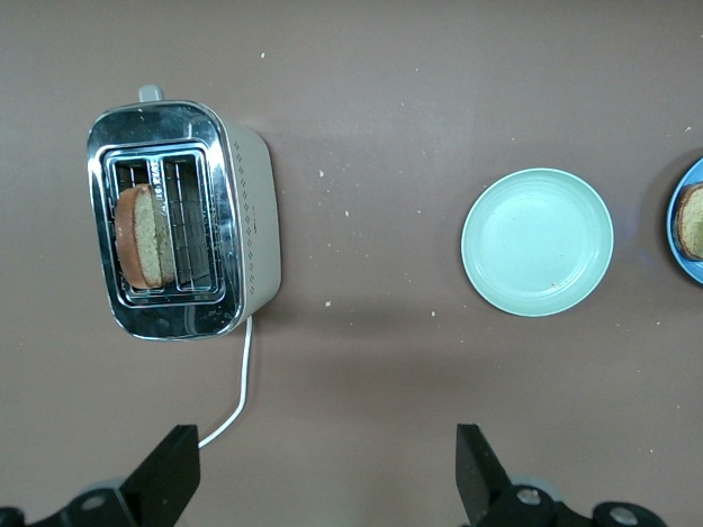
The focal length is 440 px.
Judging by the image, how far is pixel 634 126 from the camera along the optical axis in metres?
0.563

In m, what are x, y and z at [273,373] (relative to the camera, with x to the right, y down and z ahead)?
(-0.116, 0.165, 0.653)

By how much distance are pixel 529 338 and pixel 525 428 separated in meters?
0.137

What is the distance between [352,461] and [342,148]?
0.464 meters

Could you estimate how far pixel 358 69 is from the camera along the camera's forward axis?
0.584 metres

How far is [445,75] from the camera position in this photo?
1.888ft

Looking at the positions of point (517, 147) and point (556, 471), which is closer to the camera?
point (517, 147)

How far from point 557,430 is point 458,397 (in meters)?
0.153

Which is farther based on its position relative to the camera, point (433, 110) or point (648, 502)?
point (648, 502)

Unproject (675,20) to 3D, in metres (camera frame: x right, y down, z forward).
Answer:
(0.407, -0.305, 0.543)

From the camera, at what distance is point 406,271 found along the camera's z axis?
615 millimetres

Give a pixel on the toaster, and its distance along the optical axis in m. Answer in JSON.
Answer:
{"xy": [249, 225], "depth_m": 0.479}

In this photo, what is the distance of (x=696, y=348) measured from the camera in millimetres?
593

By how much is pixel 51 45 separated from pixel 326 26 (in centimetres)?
39.0

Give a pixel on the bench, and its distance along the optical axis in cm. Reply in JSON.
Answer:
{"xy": [443, 84], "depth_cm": 57.7}

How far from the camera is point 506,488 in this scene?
0.365ft

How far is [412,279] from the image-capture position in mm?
615

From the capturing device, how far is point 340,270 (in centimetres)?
62.3

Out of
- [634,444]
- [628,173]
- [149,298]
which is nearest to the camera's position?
[149,298]
